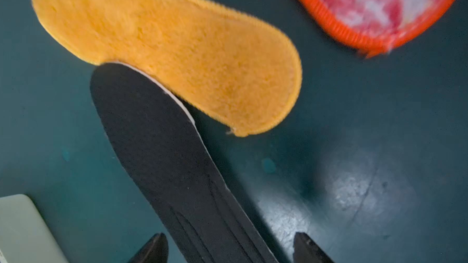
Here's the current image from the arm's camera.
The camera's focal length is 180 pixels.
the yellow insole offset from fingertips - 2 millimeters left, 85 millimeters up, 63 millimeters forward
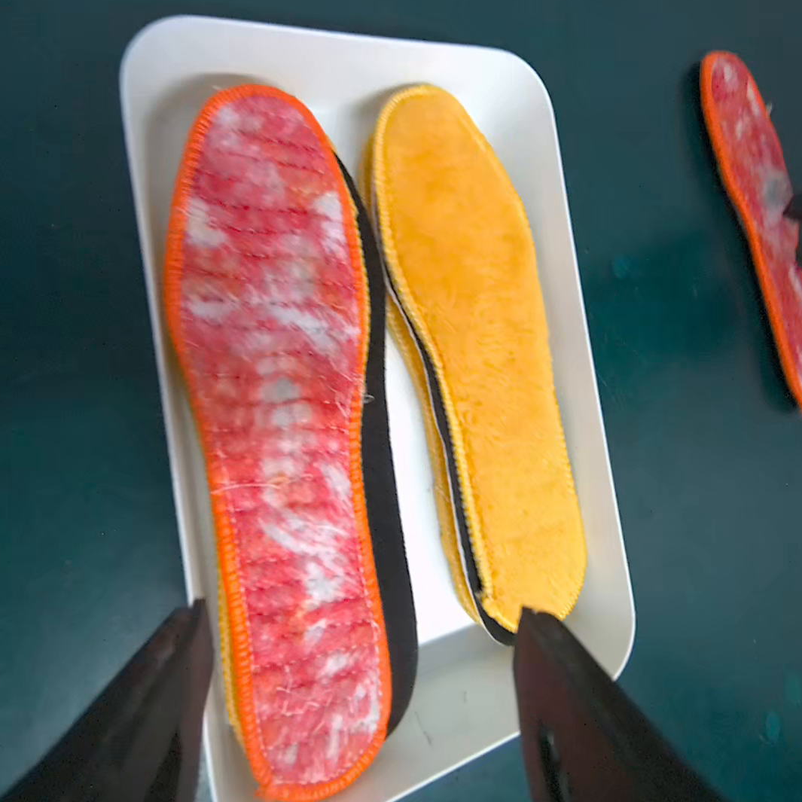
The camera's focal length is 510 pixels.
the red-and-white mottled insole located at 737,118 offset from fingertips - 243 millimeters right, 69 millimeters up, 299 millimeters forward
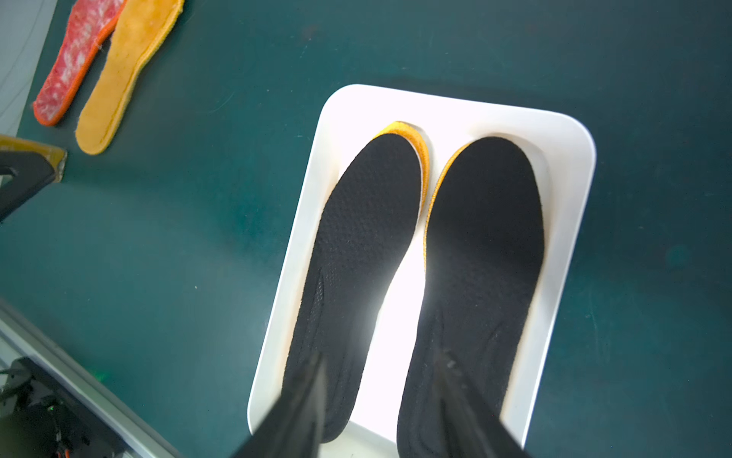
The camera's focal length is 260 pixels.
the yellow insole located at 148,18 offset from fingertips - 271 millimeters left, 158 millimeters up, 315 millimeters forward
